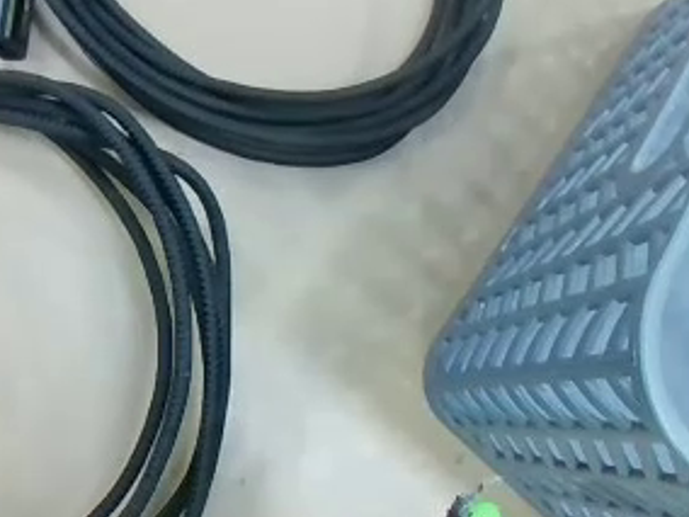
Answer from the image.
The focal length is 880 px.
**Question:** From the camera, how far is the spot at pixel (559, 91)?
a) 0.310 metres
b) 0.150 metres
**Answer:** a) 0.310 metres

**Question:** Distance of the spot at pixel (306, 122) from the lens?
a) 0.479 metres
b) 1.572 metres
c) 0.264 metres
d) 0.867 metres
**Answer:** c) 0.264 metres

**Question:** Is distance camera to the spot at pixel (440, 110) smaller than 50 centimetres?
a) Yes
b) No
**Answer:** a) Yes

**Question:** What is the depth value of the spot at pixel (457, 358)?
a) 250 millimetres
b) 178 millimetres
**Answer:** a) 250 millimetres

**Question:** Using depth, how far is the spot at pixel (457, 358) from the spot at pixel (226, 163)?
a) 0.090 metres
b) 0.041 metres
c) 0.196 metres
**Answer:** a) 0.090 metres

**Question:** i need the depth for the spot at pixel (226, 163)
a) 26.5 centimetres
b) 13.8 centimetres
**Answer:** a) 26.5 centimetres

